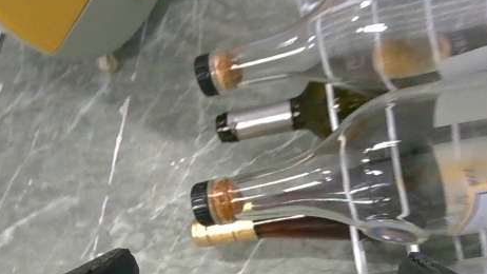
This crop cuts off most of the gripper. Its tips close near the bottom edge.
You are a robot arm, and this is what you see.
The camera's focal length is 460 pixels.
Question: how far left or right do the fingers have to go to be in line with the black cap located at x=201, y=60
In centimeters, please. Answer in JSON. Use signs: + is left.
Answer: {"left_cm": 5.0}

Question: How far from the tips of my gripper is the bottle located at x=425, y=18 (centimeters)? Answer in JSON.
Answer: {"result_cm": 18.5}

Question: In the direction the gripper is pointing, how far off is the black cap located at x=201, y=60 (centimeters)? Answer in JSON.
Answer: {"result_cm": 18.9}

